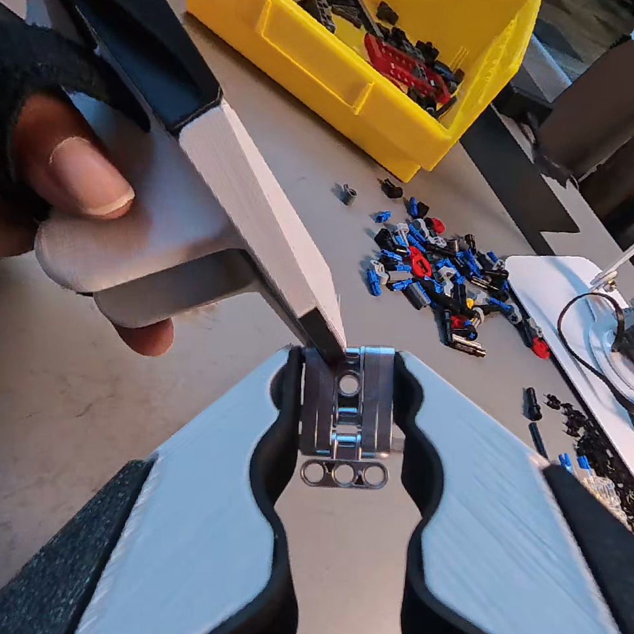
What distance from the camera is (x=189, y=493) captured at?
8.6 centimetres

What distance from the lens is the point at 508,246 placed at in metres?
0.44

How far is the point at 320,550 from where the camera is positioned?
19.8 cm

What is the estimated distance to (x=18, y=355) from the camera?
0.645 ft

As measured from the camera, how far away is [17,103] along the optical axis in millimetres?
124

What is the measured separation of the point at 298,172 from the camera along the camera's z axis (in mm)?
355

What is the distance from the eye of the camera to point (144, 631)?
2.45 inches

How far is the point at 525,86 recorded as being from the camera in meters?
0.63

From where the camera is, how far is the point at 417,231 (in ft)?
1.22

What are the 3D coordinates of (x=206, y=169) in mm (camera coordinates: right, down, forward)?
(-25, -32, 132)

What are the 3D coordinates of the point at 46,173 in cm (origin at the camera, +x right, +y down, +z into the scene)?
(-6.0, -3.0, 13.2)
